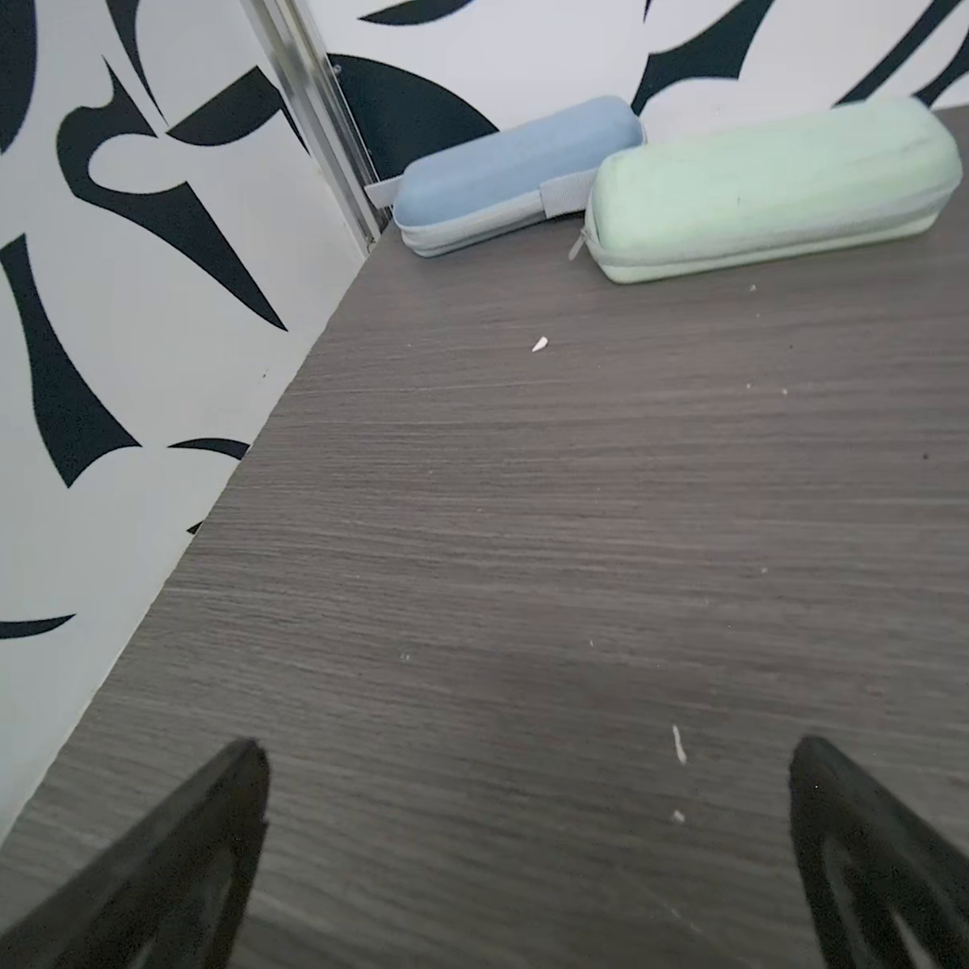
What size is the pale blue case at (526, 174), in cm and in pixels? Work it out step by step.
True size ≈ 17.6 cm
Opposite edges: (394, 220), (643, 135)
Size in pixels = sqrt((643 - 394)^2 + (220 - 135)^2) = 263 px
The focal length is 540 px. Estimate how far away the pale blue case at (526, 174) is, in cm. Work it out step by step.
Depth = focal length * true size / size in pixels = 540 * 17.6 / 263 = 36.1 cm
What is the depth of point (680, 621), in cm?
17.7
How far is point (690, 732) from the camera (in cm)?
15.7
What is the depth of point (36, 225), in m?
0.28
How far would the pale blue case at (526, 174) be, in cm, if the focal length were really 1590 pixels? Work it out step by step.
Depth = focal length * true size / size in pixels = 1590 * 17.6 / 263 = 106.4 cm
